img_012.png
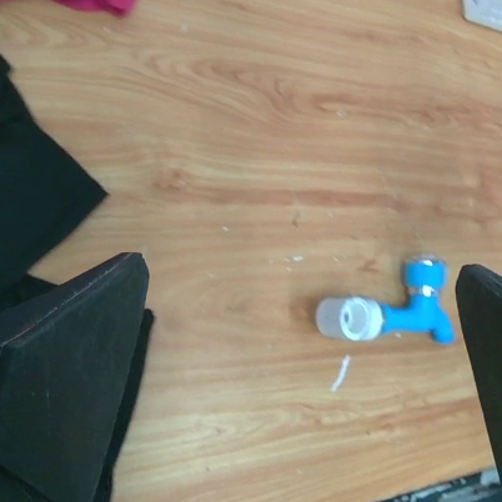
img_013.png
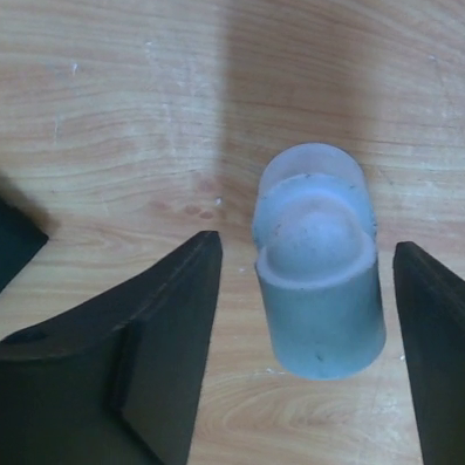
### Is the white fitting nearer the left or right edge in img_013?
Right

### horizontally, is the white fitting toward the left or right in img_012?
Right

